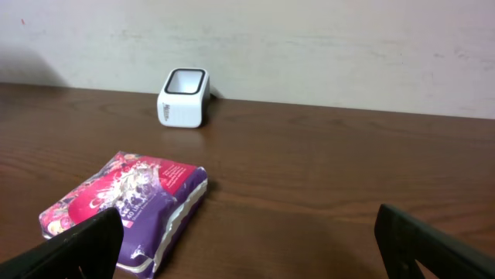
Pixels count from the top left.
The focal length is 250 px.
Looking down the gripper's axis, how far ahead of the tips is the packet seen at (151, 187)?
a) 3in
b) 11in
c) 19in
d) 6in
d
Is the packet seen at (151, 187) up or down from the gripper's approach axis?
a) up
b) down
b
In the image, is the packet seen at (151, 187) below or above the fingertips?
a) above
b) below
a
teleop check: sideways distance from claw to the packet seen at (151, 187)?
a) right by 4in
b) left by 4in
b
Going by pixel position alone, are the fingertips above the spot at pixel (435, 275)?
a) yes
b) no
a
